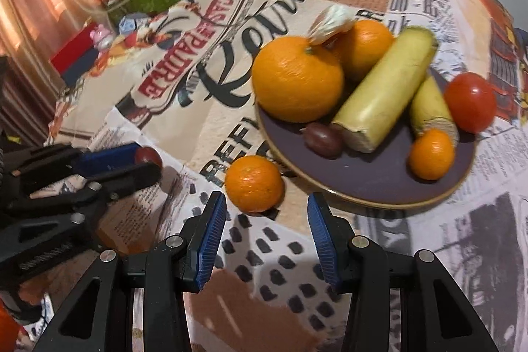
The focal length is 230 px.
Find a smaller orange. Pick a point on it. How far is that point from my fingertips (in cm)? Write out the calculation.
Where the fingertips would meet: pixel (266, 206), depth ≈ 12.9 cm
Smaller orange: pixel (254, 184), depth ≈ 13.4 cm
Forward = object depth - fingertip depth = 13.4 - 12.9 = 0.5 cm
Right of the fingertips ≈ -0.8 cm
Down from the fingertips ≈ -1.2 cm
Distance = √(forward² + right² + down²) = √(0.5² + (-0.8)² + (-1.2)²) = 1.5 cm
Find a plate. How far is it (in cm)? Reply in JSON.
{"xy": [377, 179], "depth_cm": 13.5}
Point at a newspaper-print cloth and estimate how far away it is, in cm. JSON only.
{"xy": [266, 316], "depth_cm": 10.4}
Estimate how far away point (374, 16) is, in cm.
27.3
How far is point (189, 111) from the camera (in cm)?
22.0
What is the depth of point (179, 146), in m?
0.20
